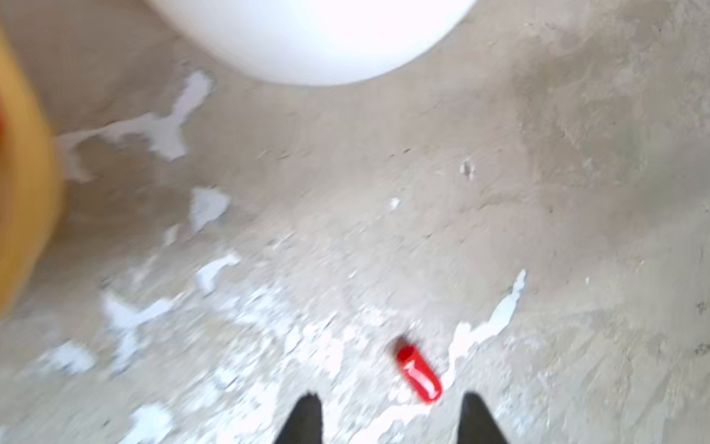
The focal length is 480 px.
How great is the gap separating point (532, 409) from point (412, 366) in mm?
69

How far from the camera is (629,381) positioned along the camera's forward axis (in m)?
0.248

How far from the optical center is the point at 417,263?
0.210 meters

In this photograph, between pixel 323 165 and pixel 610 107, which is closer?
pixel 323 165

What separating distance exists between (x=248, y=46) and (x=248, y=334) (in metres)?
0.113

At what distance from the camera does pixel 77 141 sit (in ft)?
0.561

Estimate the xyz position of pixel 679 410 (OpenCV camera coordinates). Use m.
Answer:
(0.176, 0.094, 0.259)

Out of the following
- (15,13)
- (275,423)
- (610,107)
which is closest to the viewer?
(15,13)

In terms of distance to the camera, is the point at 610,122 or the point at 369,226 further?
the point at 610,122

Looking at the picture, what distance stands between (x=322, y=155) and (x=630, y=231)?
16.8 cm

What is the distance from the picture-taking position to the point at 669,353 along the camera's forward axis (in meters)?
0.255

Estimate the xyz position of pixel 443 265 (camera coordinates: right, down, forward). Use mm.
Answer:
(40, 17, 214)

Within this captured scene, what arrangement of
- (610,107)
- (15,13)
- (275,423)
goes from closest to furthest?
(15,13) < (275,423) < (610,107)

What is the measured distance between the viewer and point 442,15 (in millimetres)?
113

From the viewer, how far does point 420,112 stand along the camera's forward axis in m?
0.205

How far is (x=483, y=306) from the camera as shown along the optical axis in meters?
0.221

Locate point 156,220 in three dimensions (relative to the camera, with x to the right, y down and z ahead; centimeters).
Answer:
(-7.1, -0.2, 18.0)

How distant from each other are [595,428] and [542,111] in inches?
5.90

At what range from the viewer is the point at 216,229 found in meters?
0.186

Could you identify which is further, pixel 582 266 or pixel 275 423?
pixel 582 266

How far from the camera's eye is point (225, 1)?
4.01 inches

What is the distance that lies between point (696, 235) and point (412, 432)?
0.187m
